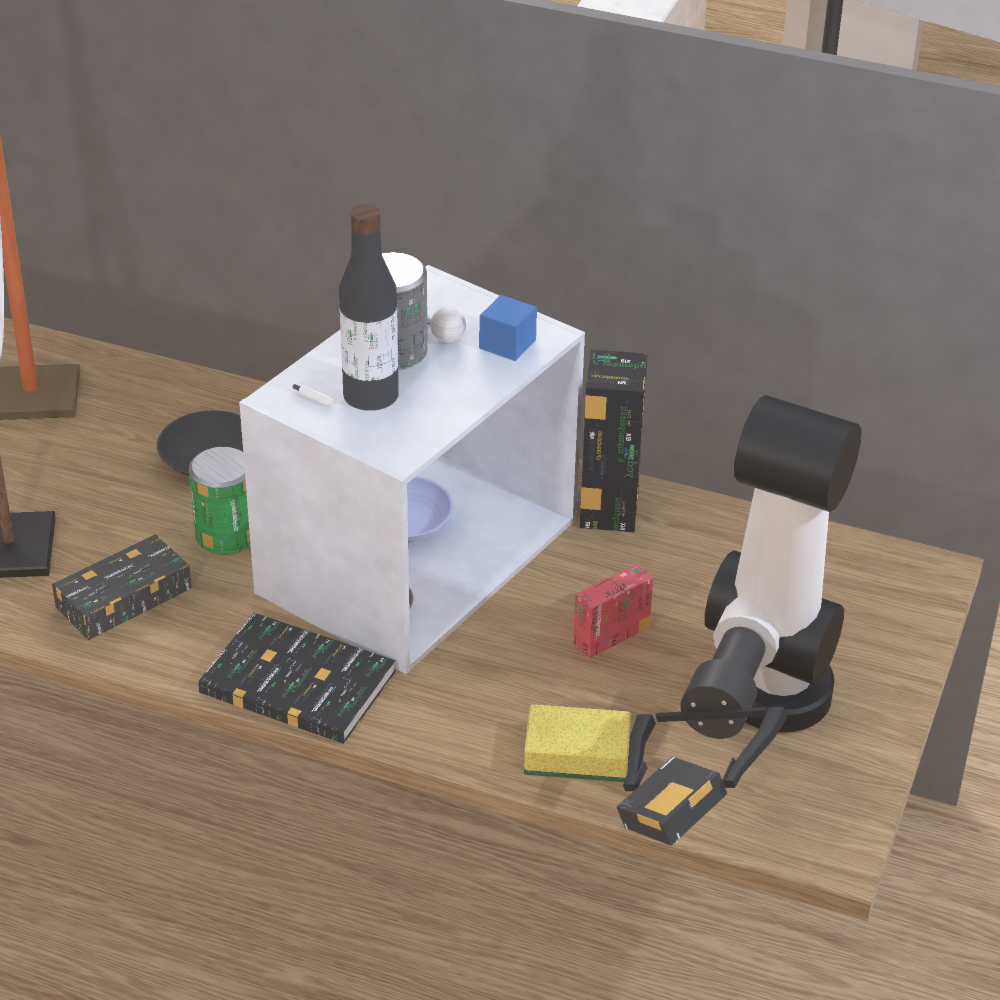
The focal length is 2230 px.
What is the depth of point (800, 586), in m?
2.29
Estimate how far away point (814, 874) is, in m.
2.26
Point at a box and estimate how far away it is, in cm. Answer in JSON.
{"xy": [122, 586], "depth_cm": 252.6}
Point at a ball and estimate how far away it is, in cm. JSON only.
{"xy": [448, 324], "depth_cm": 245.9}
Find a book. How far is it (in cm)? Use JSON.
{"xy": [297, 677], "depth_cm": 244.5}
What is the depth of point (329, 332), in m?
3.20
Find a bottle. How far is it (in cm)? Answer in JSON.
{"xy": [368, 318], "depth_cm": 231.3}
